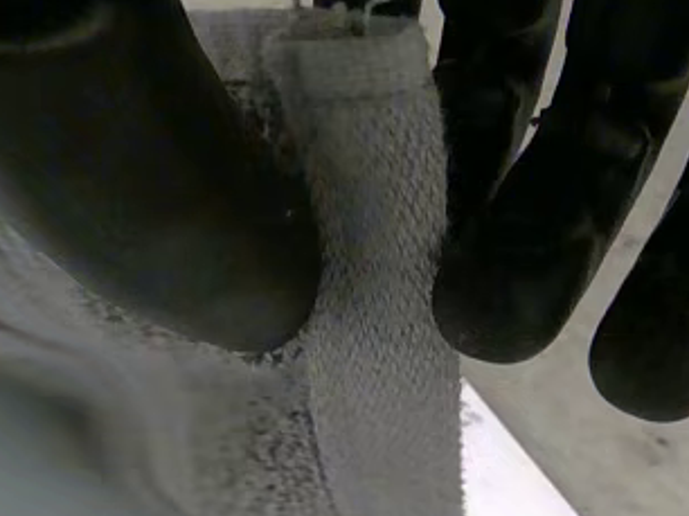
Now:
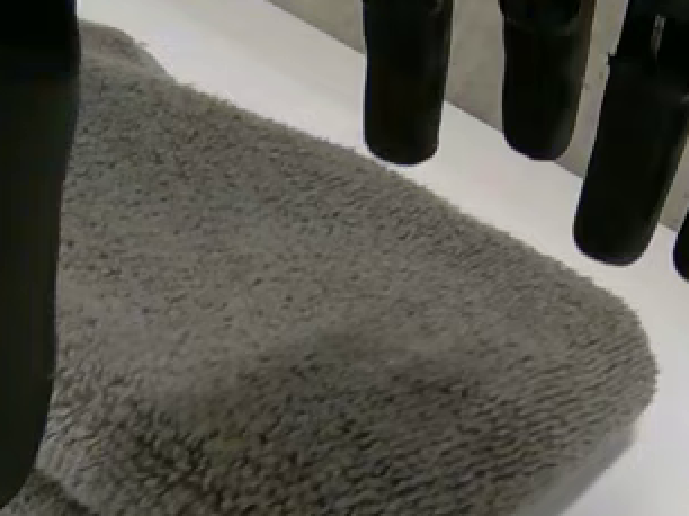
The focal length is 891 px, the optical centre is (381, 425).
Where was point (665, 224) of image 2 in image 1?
[573, 509]
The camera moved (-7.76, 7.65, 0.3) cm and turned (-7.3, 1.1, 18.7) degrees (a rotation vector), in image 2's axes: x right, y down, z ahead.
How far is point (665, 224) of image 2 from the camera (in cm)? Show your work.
Match in image 1: (573, 509)
Lens distortion: small
With the camera's turn undone = (573, 509) rotated by (7.3, -1.1, -18.7) degrees = (554, 334)
Shift in x = 554 − 665 = -111 px
Pixels from centre = 554 − 381 = 173 px
Depth = (focal length × move right − pixels from centre × move ahead) ÷ shift = (891 × (-7.76) − 173 × 0.3) ÷ (-111) = (-6914.16 − 51.9) ÷ (-111) = -6966.06 ÷ (-111) = 62.8 cm
